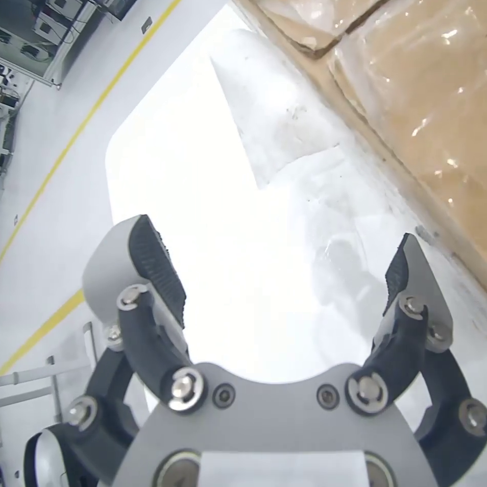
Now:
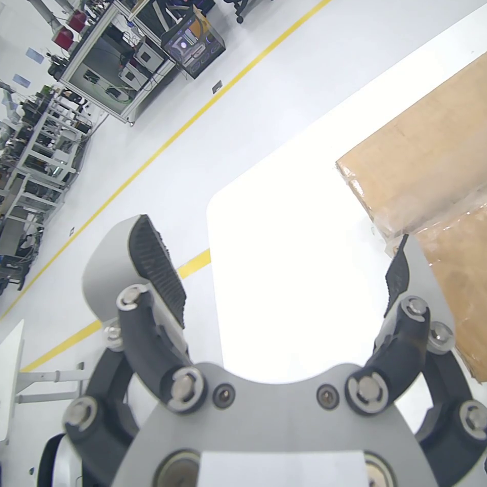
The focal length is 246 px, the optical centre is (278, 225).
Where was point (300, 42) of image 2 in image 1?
out of view
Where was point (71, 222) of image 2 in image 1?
[14, 210]
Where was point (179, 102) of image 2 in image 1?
[107, 51]
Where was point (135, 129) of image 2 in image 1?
[63, 91]
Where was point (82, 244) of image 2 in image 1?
[29, 232]
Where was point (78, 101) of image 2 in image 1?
[1, 72]
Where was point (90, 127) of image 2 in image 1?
[17, 99]
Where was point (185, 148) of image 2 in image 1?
[119, 105]
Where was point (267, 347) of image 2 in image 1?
[182, 337]
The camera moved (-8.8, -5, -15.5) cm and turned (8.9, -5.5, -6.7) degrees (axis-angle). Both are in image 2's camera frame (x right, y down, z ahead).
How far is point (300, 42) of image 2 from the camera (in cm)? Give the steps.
Same point in image 1: out of view, so can't triangulate
Depth ≈ 181.4 cm
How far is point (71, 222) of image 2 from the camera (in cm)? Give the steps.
Same point in image 1: (14, 210)
Lens distortion: too large to triangulate
Depth ≈ 334.8 cm
